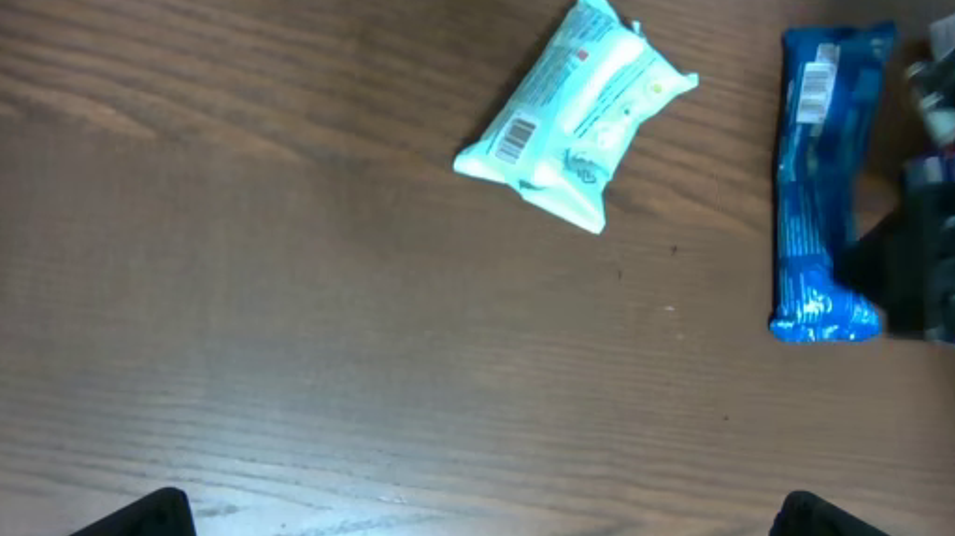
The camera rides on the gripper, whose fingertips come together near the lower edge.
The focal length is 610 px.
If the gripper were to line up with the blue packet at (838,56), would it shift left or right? Right.
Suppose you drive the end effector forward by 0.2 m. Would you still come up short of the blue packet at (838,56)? Yes.
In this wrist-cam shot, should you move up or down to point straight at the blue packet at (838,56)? Up.
